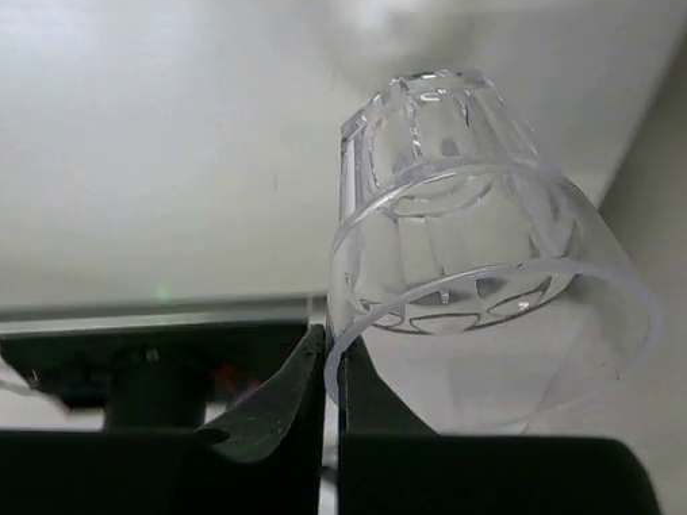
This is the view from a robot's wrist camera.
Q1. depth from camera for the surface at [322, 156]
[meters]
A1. 0.256

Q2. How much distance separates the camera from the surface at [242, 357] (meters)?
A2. 0.367

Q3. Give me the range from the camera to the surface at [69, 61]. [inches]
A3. 8.4

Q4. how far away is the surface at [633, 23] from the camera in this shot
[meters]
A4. 0.211

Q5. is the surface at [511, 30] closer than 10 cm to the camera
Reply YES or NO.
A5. NO

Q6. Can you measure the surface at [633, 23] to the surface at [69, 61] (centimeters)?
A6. 22.6

